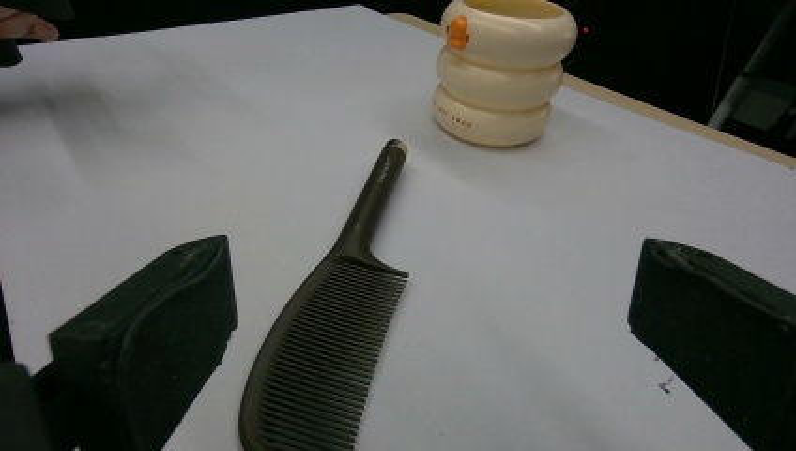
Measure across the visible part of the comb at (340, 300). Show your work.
Real size ~ 4.8 cm
Edges: (298, 287), (391, 316)
Size in pixels = sqrt((391 - 298)**2 + (316 - 287)**2) = 97 px
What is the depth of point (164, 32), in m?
0.510
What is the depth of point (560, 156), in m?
0.335
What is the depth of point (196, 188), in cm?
27.7
